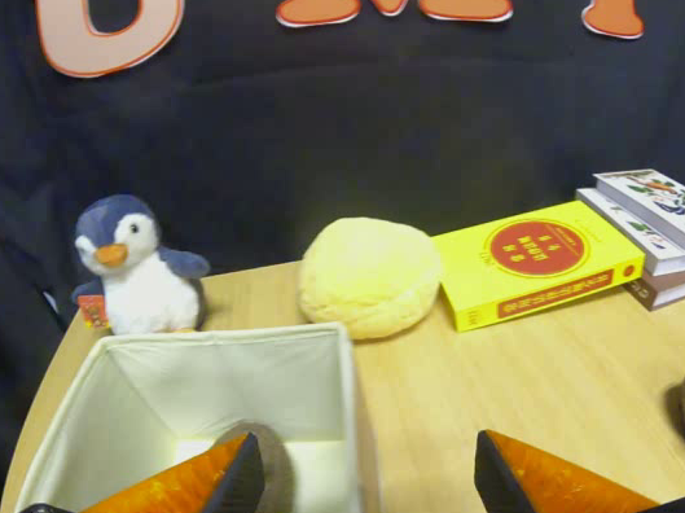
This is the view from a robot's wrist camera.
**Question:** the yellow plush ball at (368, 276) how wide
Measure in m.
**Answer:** Just about 0.154 metres.

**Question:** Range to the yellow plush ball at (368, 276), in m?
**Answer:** It's roughly 0.423 metres from the lens.

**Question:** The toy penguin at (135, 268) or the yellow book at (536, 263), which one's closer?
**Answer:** The closer one is the toy penguin.

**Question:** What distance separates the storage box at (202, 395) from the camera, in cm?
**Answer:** About 30.9 centimetres from the camera.

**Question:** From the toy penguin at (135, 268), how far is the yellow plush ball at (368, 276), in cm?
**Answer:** 25.7 centimetres

